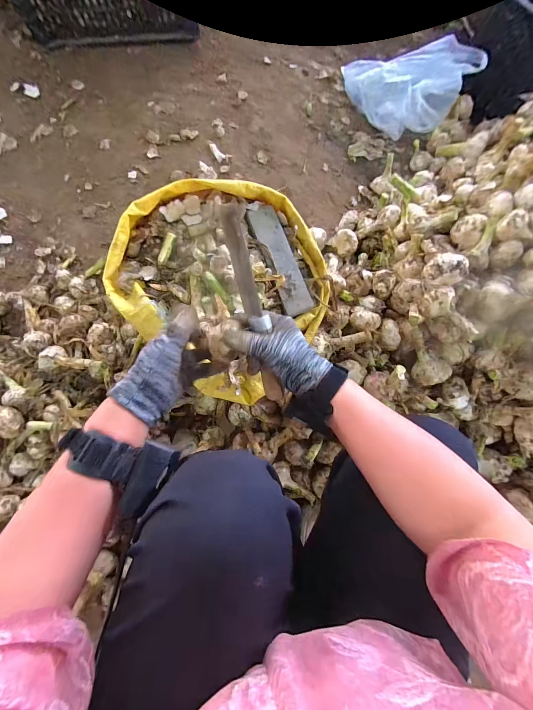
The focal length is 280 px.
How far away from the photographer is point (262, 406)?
0.57 m

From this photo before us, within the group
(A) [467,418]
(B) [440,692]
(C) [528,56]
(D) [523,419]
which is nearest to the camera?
(B) [440,692]

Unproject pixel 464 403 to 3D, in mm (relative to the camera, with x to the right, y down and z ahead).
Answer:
(360, 88, 517)

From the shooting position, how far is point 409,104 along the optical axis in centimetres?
70.1

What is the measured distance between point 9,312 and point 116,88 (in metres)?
0.74

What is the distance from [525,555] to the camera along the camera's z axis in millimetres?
206

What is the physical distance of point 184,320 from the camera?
0.31m

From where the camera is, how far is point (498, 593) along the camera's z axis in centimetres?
19.7

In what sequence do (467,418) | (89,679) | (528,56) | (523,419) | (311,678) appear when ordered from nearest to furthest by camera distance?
(311,678)
(89,679)
(523,419)
(467,418)
(528,56)

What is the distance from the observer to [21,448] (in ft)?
1.79

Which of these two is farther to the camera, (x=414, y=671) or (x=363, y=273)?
(x=363, y=273)

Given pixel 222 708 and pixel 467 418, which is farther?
pixel 467 418

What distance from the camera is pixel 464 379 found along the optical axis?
537mm

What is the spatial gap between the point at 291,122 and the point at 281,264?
1.747 feet

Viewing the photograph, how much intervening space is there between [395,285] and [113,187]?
0.70m

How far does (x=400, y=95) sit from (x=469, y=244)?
18.93 inches

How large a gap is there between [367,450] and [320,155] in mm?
770

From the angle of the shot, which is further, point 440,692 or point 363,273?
point 363,273

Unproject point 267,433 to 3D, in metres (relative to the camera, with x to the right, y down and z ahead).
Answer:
(0.002, 0.161, 0.580)

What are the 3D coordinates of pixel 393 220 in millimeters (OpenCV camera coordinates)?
(273, -289, 610)

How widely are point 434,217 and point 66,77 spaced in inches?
41.03

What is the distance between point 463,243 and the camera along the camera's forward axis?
0.52 metres

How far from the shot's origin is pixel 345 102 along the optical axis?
78.2 cm
